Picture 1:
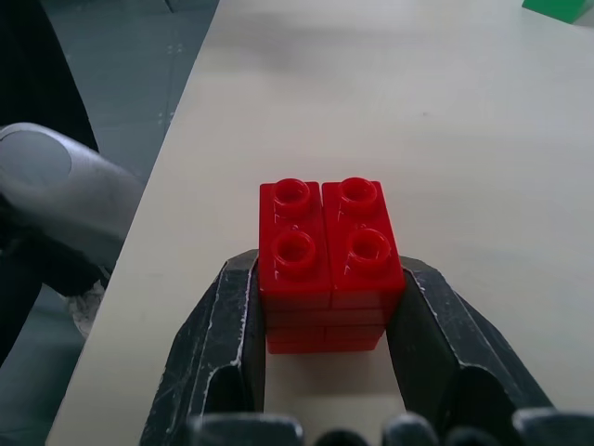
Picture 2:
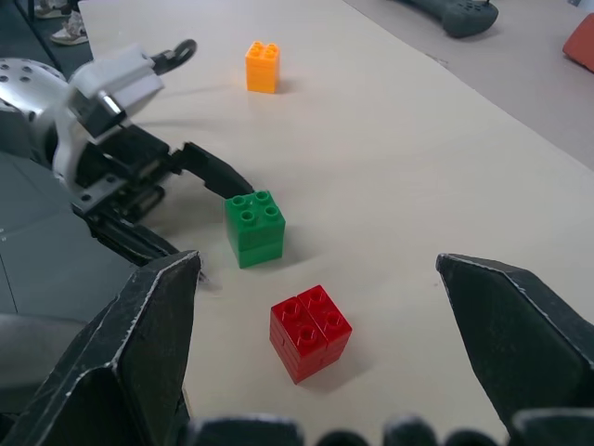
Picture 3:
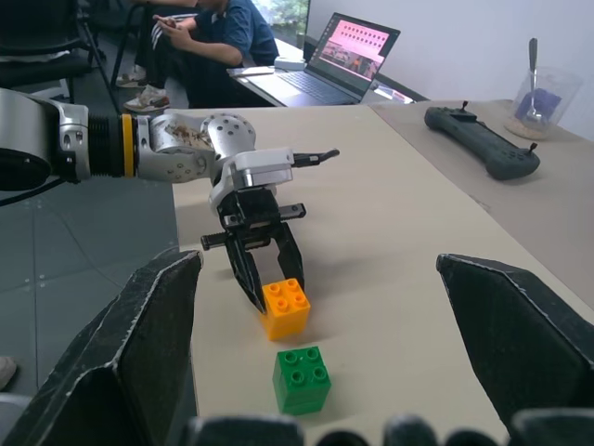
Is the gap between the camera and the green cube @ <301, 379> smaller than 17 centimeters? nope
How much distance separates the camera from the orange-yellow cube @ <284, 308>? 28.1 centimeters
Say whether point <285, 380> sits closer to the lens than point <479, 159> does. yep
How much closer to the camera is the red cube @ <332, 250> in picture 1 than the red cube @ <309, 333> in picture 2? 10.1 centimeters
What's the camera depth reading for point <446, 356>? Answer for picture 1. 6.0 centimeters
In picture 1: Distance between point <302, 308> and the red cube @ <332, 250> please 1.4 centimeters
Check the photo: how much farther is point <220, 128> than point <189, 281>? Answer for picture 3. 26.1 centimeters
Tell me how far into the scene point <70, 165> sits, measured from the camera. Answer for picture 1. 33.3 centimeters
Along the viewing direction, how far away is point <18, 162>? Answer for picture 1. 30.3 centimeters
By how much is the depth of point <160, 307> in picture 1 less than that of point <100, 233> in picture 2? 12.1 centimeters
